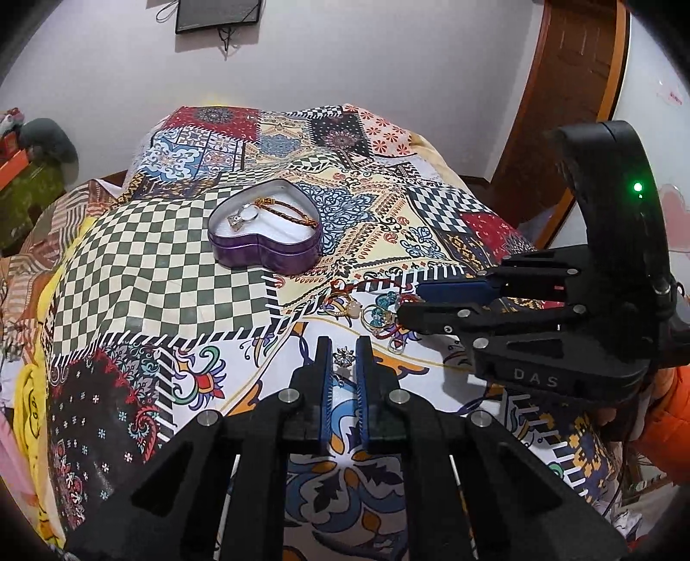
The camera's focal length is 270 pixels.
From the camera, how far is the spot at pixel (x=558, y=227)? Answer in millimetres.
Depth: 953 millimetres.
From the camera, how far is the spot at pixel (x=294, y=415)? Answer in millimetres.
Depth: 74 millimetres.
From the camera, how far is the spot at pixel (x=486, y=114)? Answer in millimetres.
Depth: 1543 millimetres.
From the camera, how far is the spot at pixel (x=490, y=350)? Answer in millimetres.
Depth: 97 millimetres.
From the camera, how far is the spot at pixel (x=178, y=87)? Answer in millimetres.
Depth: 859 millimetres.
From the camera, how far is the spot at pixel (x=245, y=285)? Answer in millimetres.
Depth: 209 millimetres.
